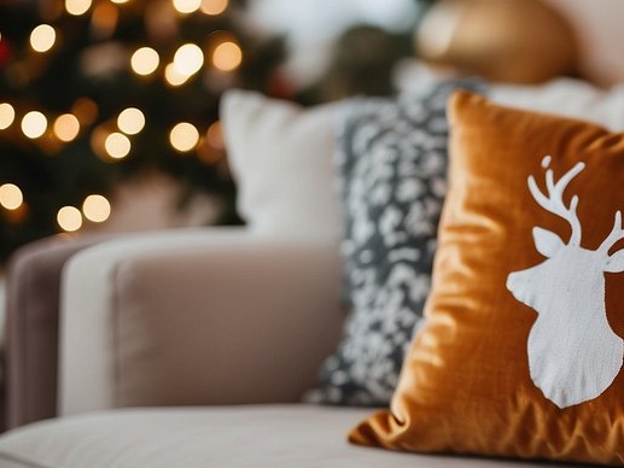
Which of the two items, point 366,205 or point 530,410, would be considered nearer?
point 530,410

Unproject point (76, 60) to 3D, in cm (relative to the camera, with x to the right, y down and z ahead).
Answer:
(-50, -37, 313)

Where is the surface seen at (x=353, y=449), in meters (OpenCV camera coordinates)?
(0.05, 0.25, 1.70)

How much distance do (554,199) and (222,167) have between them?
64.0 inches

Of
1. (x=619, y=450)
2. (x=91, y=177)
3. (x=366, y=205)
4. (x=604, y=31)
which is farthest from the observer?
(x=604, y=31)

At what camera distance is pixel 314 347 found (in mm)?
2064

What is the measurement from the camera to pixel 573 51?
4710 millimetres

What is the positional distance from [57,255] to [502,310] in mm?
734

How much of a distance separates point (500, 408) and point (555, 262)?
174 millimetres

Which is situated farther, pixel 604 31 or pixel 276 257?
pixel 604 31

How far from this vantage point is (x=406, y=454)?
1.68 m

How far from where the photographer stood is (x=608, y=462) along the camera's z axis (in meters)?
1.59

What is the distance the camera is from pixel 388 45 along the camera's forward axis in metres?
5.04

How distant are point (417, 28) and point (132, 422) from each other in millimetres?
3448

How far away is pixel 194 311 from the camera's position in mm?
1984

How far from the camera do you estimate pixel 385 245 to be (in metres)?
1.91

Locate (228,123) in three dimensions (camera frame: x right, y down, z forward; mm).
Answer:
(-127, -170, 2249)

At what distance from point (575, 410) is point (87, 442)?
1.97ft

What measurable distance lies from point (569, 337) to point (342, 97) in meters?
3.38

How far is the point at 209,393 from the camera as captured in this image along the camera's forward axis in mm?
2010

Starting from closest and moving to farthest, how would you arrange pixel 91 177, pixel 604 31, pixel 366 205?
pixel 366 205 → pixel 91 177 → pixel 604 31

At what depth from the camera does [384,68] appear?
5034mm

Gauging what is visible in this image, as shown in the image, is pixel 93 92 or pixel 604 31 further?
pixel 604 31
